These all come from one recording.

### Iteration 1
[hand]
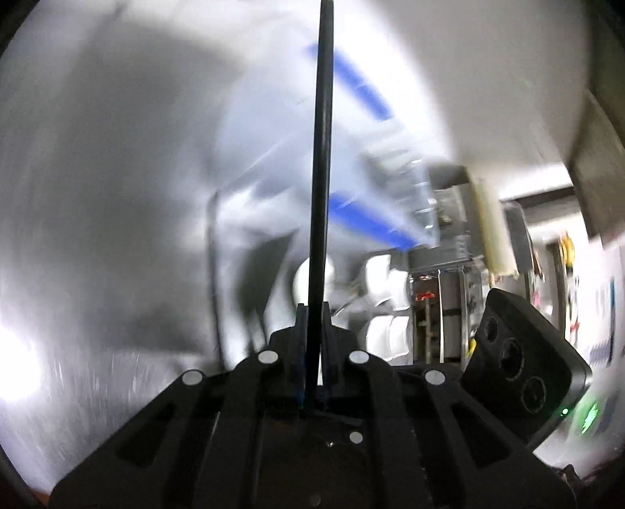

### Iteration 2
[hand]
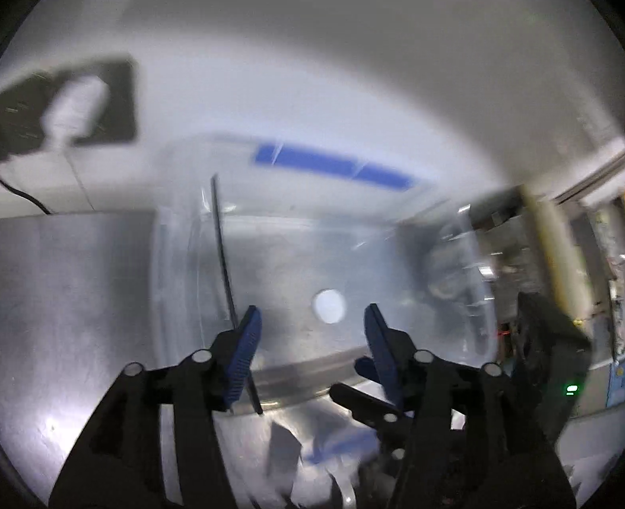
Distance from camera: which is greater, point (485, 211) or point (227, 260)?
Point (485, 211).
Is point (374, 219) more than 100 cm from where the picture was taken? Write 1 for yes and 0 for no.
0
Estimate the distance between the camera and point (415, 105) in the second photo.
19.8 cm.
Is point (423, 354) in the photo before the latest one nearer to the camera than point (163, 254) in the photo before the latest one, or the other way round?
Point (163, 254) in the photo before the latest one.
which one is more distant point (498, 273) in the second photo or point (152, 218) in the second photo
Point (498, 273) in the second photo.
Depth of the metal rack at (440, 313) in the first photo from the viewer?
205.7 cm.
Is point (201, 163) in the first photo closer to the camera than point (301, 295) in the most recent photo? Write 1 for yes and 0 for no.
1
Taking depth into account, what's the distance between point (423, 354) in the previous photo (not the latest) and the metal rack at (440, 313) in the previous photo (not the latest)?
44.5 cm.
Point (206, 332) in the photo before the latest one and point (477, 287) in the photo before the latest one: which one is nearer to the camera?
Point (206, 332) in the photo before the latest one.
